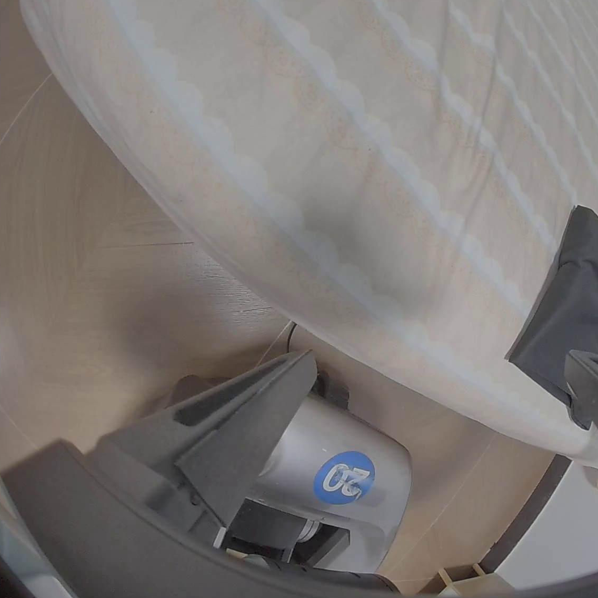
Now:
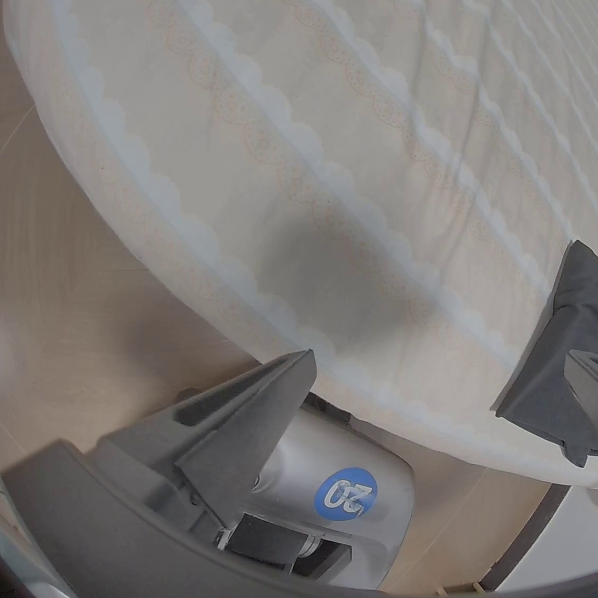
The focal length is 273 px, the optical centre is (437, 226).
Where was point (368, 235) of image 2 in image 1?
[403, 182]
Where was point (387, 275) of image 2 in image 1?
[419, 220]
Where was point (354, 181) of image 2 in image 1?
[391, 134]
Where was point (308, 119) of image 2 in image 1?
[351, 78]
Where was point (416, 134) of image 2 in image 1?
[442, 98]
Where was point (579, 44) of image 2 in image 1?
[583, 29]
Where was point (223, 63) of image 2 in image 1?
[273, 24]
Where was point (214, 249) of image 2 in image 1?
[264, 187]
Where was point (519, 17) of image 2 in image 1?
[529, 1]
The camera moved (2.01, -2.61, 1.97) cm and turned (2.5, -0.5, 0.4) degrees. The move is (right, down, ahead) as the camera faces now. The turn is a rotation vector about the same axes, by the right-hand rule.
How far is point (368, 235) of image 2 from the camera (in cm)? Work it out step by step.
Match in image 1: (403, 182)
Lens distortion: small
Without the rotation = (403, 182) rotated by (-2.5, 0.5, -0.4) degrees = (405, 194)
Disparity in y = 194 − 235 = -41 px
Pixels from centre = 194 − 226 = -32 px
Depth = (focal length × move down − pixels from centre × move ahead) ÷ disparity = (273 × (-2.61) − (-32) × 1.97) ÷ (-41) = (-712.53 − (-63.04)) ÷ (-41) = -649.49 ÷ (-41) = 15.8 cm
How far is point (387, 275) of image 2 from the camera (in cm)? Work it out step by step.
Match in image 1: (419, 220)
Lens distortion: small
Without the rotation = (419, 220) rotated by (-2.5, 0.5, -0.4) degrees = (421, 232)
Disparity in y = 232 − 275 = -43 px
Pixels from centre = 232 − 226 = 6 px
Depth = (focal length × move down − pixels from centre × move ahead) ÷ disparity = (273 × (-2.61) − 6 × 1.97) ÷ (-43) = (-712.53 − 11.82) ÷ (-43) = -724.35 ÷ (-43) = 16.8 cm
